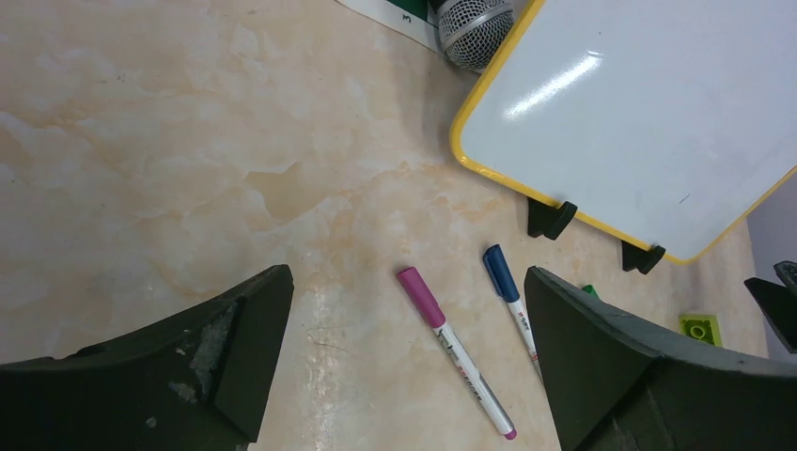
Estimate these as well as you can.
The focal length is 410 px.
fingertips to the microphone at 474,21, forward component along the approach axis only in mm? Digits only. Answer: 186
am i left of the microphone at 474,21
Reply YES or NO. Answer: YES
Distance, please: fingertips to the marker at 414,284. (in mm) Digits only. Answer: 91
